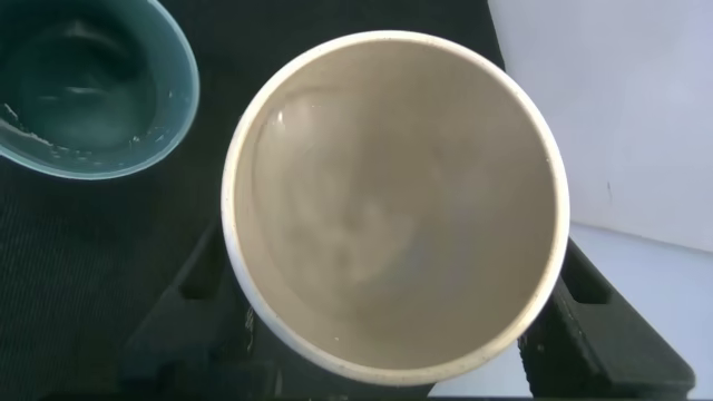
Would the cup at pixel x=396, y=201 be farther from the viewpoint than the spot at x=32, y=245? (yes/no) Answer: no
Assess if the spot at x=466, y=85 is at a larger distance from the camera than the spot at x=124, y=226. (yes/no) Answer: no
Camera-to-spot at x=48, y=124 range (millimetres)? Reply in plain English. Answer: Estimated at 185 mm.
